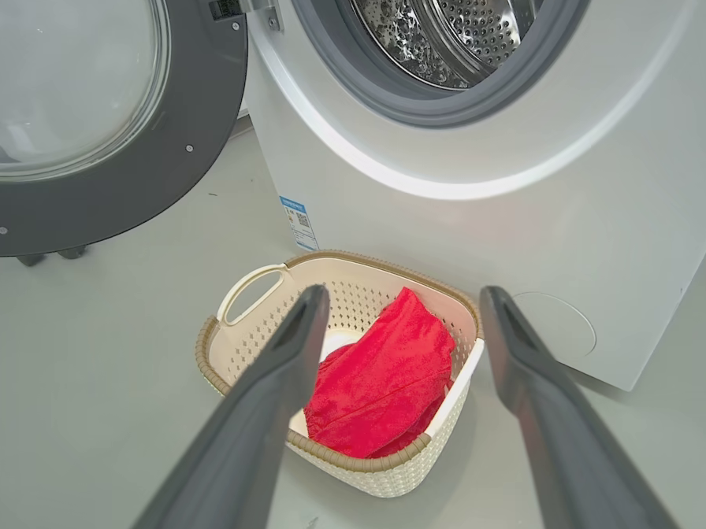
From the camera, the blue label at (299,223) is more distant than the washing machine at (555,216) by 12.8 inches.
In the comparison between the spot at (254,157) and the spot at (549,307), the closer to the camera is the spot at (549,307).
Measured point to point, the spot at (276,1) and the blue label at (299,223) are 12.6 inches apart.
From the look of it, the spot at (228,58) is 18.4 inches from the camera.
The range from the camera to the spot at (276,1) is 18.0 inches.
